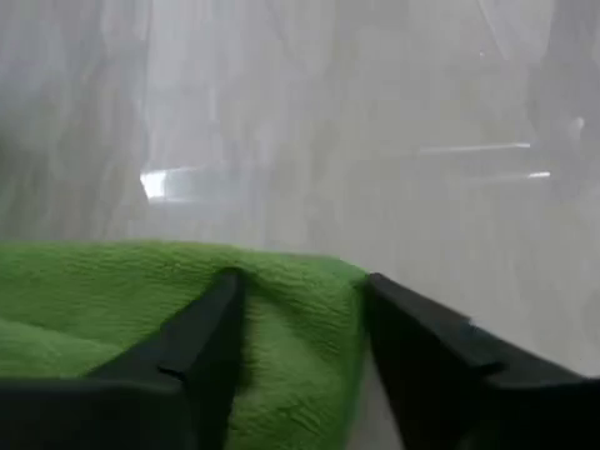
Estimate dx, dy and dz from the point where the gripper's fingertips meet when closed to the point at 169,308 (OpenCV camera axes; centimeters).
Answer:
(-3.3, 0.1, -1.0)

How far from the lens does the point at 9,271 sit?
10.1 centimetres

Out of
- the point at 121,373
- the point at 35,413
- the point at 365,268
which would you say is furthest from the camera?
the point at 365,268

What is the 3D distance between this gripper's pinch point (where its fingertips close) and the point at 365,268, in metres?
0.02

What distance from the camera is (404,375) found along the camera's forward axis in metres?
0.08

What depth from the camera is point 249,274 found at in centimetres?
10.5

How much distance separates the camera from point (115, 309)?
10.0cm

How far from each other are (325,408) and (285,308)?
2.5 cm

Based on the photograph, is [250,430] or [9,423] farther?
[250,430]

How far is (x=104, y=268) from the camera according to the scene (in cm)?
10.2

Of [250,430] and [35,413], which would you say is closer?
[35,413]

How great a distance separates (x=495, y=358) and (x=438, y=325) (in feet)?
0.04

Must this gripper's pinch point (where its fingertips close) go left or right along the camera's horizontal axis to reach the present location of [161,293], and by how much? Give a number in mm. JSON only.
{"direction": "left", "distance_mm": 36}

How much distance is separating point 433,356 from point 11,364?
91mm

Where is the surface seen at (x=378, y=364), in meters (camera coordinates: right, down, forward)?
(0.017, 0.031, 0.091)

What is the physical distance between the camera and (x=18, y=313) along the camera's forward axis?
0.10m

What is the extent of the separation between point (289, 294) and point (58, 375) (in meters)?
0.06

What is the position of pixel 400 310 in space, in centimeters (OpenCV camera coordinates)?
(2.1, 1.8, 8.6)

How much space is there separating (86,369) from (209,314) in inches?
1.46

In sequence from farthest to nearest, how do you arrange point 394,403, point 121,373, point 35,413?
point 394,403
point 121,373
point 35,413

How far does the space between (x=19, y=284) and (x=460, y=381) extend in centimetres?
10.6

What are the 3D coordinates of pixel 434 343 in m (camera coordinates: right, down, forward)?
(0.023, 0.020, 0.072)

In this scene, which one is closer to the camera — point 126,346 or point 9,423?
point 9,423

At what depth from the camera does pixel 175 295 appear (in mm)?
102

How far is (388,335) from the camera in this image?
0.09 m

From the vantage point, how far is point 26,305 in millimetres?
99
